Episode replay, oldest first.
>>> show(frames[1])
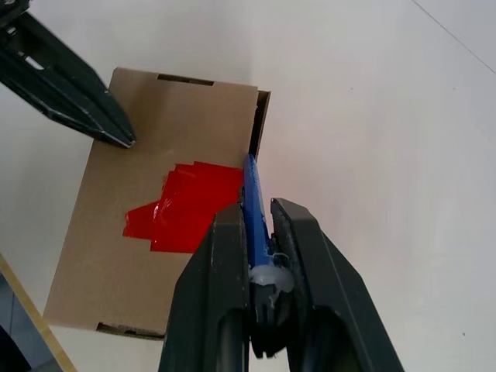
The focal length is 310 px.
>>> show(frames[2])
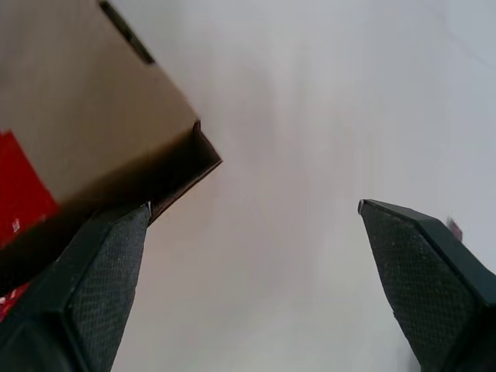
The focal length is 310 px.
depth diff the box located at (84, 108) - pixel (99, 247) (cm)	2.6
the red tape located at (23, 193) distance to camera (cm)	8.2
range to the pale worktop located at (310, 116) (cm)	17.0
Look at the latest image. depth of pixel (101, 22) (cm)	9.7
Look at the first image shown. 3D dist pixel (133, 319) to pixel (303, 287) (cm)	9.5
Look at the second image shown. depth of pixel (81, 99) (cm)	9.1
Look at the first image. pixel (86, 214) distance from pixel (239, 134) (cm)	8.1
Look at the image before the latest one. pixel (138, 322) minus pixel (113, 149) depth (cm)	-2.4
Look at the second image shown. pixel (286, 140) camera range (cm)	16.2
